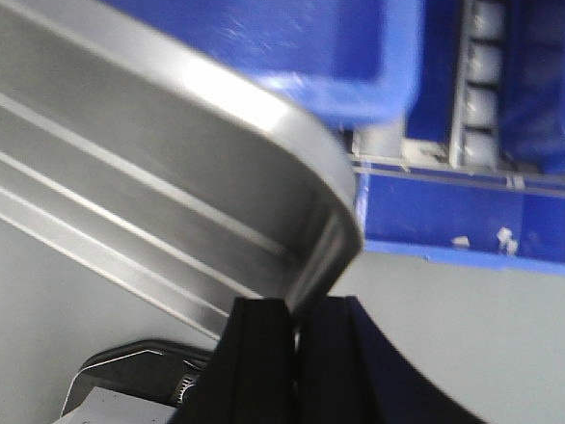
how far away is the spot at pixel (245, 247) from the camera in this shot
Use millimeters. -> Maybe 183 mm.
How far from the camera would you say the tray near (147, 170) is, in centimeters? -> I'd estimate 17.3 cm.
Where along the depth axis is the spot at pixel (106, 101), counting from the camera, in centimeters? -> Depth: 14.3 cm.
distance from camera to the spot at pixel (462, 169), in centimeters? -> Its depth is about 36.9 cm.
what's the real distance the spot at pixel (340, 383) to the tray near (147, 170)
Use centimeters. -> Around 11.4 cm.
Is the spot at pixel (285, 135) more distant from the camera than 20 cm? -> no
